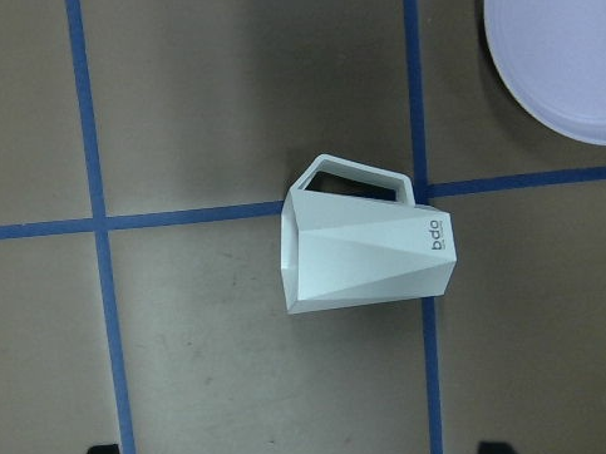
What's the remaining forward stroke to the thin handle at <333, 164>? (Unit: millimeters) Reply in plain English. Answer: The along-axis distance from the fingertips to the thin handle at <333, 164> works out to 266 mm.
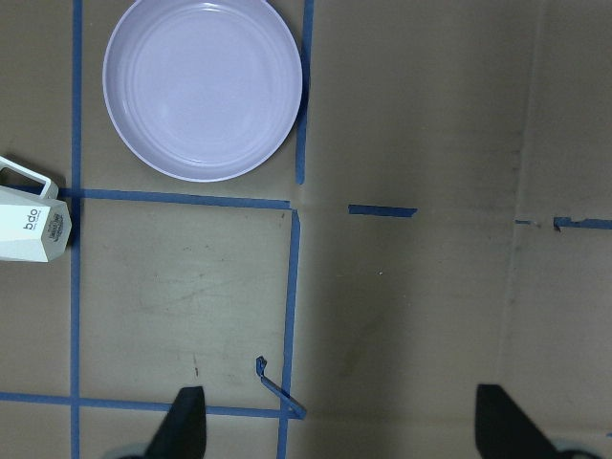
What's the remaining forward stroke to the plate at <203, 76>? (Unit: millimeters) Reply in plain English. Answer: The along-axis distance from the fingertips to the plate at <203, 76> works out to 320 mm.
